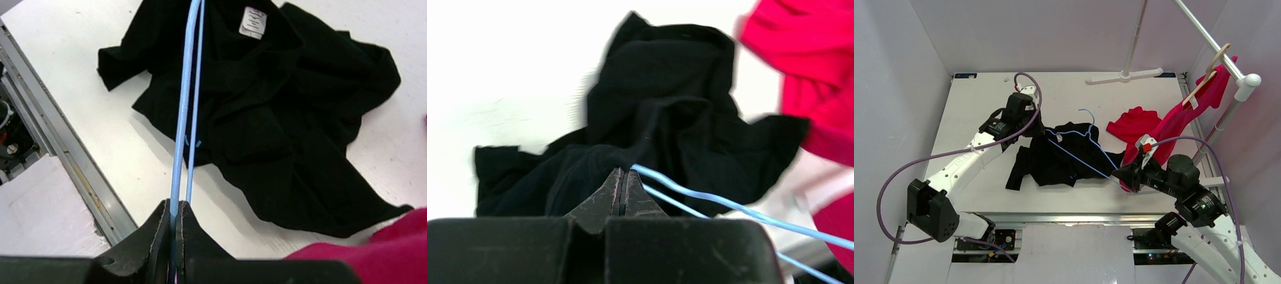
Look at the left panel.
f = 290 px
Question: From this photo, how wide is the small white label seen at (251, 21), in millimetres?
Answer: Roughly 30 mm.

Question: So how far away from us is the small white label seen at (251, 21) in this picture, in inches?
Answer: Around 13.9 in.

